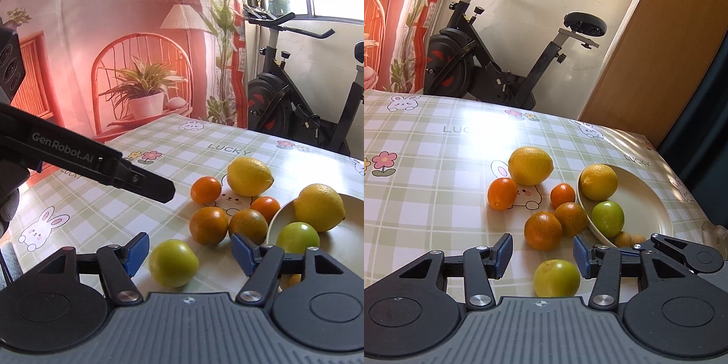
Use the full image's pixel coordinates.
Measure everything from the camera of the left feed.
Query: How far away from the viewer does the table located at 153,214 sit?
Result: Its depth is about 27.9 cm.
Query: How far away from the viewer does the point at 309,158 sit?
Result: Its depth is about 35.7 cm.
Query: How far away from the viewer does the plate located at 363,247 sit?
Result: Its depth is about 16.9 cm.
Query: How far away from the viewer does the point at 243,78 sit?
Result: Its depth is about 108.1 cm.
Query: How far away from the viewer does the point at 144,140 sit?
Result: Its depth is about 50.1 cm.
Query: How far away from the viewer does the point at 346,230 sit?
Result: Its depth is about 19.6 cm.
